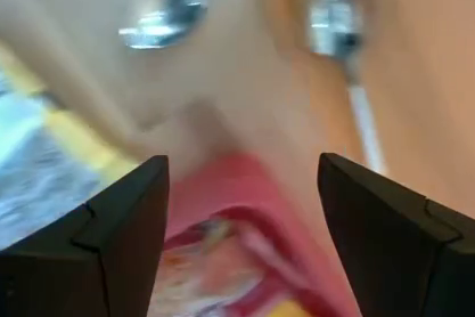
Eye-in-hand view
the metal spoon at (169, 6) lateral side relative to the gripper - left
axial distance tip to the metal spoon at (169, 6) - 9.0 cm
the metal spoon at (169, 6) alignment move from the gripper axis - left: 3.4 cm, up: 4.1 cm
